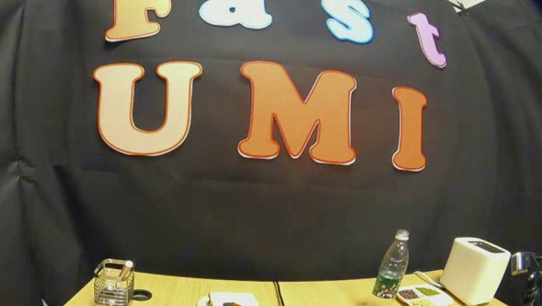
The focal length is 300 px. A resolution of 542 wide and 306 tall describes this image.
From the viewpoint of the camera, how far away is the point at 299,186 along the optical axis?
86.9cm

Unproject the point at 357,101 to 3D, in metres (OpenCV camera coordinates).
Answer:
(0.294, -0.185, 0.927)

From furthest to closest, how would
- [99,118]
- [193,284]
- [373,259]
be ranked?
[373,259] > [99,118] > [193,284]

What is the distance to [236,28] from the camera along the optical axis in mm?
864

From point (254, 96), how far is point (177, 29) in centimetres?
34.3

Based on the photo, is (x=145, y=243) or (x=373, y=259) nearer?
(x=145, y=243)

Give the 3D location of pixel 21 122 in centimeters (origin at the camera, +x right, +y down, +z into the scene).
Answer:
(-73.9, -13.4, 65.7)

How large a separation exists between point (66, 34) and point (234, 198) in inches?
32.97

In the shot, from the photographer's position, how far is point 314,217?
0.877 metres

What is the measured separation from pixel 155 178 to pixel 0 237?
510 mm

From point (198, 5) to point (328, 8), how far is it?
45.7 centimetres

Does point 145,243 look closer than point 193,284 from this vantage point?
No

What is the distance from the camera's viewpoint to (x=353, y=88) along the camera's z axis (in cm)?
92.7

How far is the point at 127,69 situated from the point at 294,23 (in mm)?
572

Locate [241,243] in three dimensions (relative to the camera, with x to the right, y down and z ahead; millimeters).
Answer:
(-74, 297, 824)

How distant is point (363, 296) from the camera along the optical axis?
0.694 meters

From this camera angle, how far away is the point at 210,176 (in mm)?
812

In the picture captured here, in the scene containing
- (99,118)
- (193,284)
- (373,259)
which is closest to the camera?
(193,284)

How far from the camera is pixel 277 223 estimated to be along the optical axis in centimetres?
85.0

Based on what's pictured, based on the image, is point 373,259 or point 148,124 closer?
point 148,124

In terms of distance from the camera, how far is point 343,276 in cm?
89.5

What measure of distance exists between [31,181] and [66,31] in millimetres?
606

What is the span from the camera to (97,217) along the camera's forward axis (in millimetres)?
749
